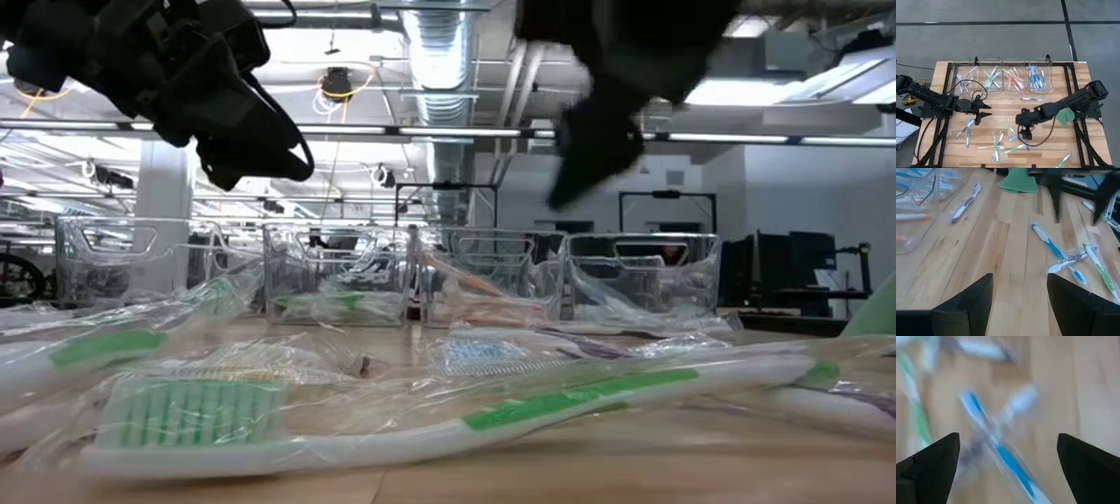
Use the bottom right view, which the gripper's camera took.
In the plane at right angles to the fingers, the tool must move to align with the blue toothbrush located at (999, 448) by 0.1 cm to the left and 5.3 cm down.
From the viewpoint of this photo, the blue toothbrush located at (999, 448) is 19.8 cm away.
